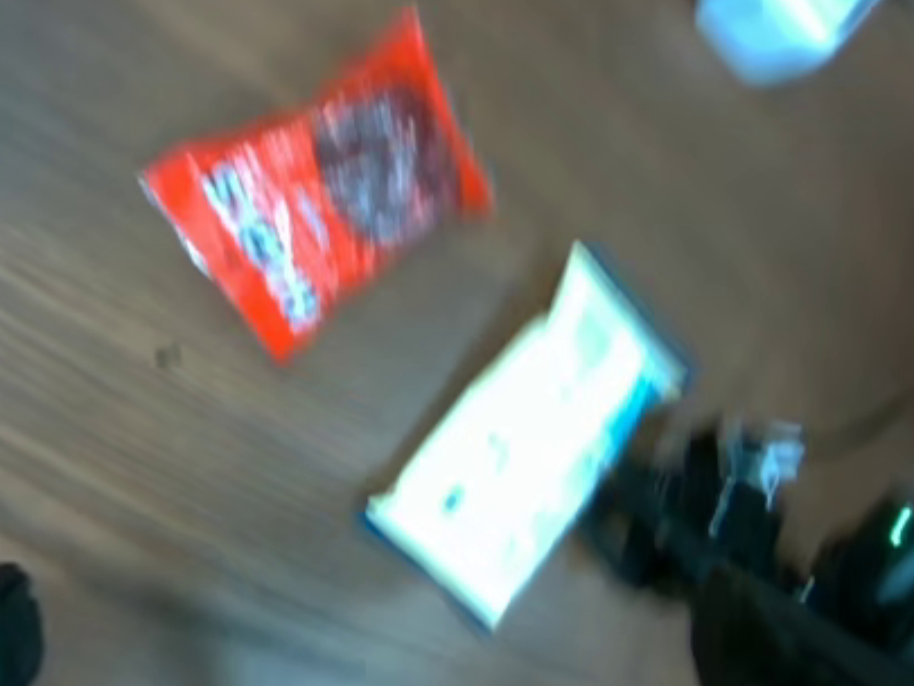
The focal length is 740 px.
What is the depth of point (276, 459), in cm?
41.4
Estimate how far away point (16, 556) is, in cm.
36.1
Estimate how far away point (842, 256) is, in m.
0.615
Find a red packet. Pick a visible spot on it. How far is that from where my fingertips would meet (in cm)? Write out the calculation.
Where the fingertips would meet: pixel (361, 601), depth ≈ 9.5 cm
Red packet: pixel (303, 197), depth ≈ 36.7 cm
Ahead = object depth - fingertip depth = 36.7 - 9.5 = 27.2 cm
Right of the fingertips ≈ -3.2 cm
Down from the fingertips ≈ -10.6 cm
Straight-line distance = √(ahead² + right² + down²) = √(27.2² + (-3.2)² + (-10.6)²) = 29.4 cm
